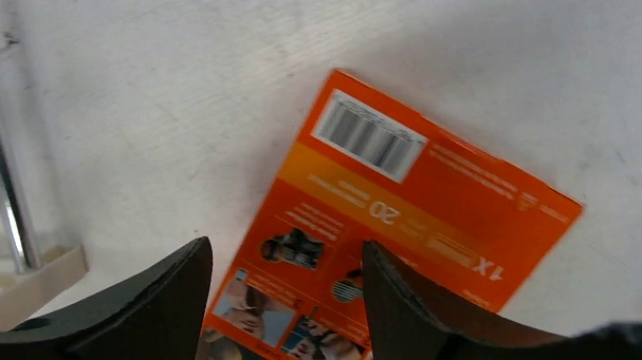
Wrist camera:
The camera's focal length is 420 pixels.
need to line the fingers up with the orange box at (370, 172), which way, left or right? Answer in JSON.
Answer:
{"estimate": "right"}
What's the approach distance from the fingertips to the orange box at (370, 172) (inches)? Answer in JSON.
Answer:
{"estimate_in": 0.7}
